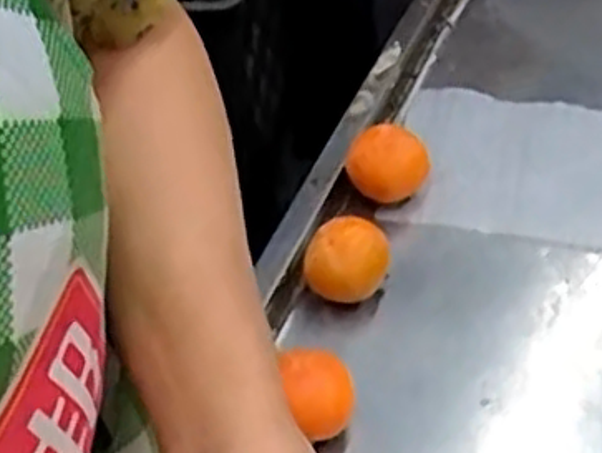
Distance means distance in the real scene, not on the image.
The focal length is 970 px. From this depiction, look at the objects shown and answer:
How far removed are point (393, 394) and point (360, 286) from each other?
6.9 centimetres

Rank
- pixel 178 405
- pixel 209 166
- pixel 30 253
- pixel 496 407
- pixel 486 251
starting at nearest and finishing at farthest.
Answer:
pixel 30 253 < pixel 178 405 < pixel 209 166 < pixel 496 407 < pixel 486 251

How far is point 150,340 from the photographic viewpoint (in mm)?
353

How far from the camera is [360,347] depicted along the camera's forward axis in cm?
58.8

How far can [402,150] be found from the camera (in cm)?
64.9

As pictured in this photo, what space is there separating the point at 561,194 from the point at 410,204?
10.3cm

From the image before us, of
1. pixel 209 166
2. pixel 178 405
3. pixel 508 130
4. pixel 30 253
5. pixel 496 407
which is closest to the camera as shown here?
pixel 30 253

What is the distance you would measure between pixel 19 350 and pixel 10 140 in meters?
0.06

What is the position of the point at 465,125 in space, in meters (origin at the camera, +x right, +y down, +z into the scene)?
(0.122, -0.075, 0.716)

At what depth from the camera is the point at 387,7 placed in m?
1.03

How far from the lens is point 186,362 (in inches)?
13.50

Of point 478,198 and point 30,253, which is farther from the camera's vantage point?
point 478,198

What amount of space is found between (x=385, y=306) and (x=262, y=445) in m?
0.30

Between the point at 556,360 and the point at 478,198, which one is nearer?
the point at 556,360

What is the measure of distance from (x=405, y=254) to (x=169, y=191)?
0.29 metres

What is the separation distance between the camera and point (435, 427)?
1.769 ft

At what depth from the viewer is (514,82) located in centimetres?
76.0

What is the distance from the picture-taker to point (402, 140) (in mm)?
654

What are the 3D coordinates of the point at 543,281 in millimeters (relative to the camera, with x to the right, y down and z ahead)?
(154, 35, 608)

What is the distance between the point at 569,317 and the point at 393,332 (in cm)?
10.9

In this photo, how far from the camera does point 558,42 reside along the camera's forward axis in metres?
0.82

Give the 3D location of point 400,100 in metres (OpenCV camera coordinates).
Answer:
(0.078, -0.098, 0.758)

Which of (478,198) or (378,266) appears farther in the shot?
(478,198)
